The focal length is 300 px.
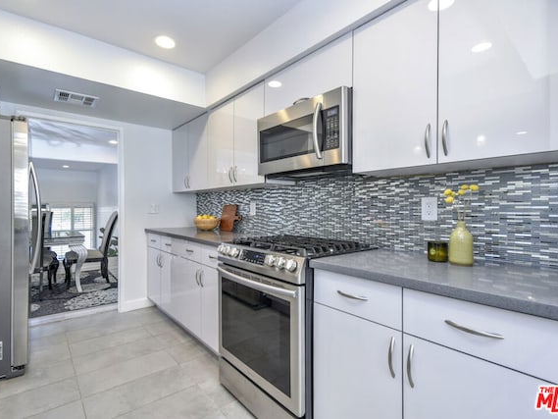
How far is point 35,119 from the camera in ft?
9.10

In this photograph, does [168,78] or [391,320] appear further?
[168,78]

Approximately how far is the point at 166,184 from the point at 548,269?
3.47 metres

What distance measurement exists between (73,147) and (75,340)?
180 inches

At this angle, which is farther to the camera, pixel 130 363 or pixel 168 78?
pixel 168 78

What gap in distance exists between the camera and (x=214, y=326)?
7.12ft

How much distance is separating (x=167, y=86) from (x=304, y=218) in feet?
5.50

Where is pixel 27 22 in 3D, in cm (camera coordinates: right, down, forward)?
(-170, -127, 198)

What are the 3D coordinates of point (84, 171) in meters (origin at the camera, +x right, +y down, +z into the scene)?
(-5.18, -1.02, 7.86)

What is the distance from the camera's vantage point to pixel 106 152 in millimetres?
6135

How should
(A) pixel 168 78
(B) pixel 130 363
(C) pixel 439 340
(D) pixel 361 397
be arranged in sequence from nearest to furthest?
(C) pixel 439 340 < (D) pixel 361 397 < (B) pixel 130 363 < (A) pixel 168 78

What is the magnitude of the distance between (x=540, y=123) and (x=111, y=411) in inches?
95.3

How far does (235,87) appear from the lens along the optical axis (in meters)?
2.44

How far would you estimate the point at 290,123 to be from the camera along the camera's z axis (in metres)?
1.92

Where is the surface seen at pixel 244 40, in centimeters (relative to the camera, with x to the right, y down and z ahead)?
(-27, -129, 231)

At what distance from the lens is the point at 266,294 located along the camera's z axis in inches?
62.9

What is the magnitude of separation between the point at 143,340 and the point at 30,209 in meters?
1.38

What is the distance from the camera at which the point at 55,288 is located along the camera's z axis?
13.5ft

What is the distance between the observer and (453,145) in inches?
49.8

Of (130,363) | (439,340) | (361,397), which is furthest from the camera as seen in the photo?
(130,363)

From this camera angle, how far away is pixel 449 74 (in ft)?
4.18

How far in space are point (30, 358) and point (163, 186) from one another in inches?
79.8
